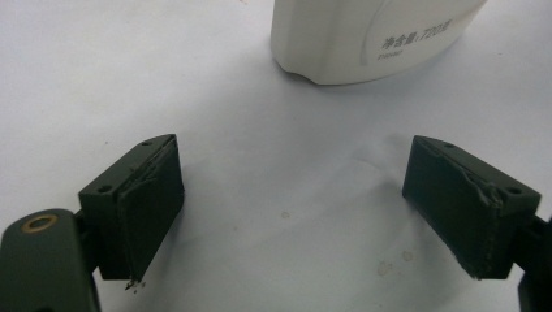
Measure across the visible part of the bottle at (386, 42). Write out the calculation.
Physical size: about 8.3 cm
Endpoints: (271, 42), (452, 42)
Apparent size = 452 - 271 = 181 px
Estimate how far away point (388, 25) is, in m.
0.096
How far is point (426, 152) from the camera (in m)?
0.082
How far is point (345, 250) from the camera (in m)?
0.096
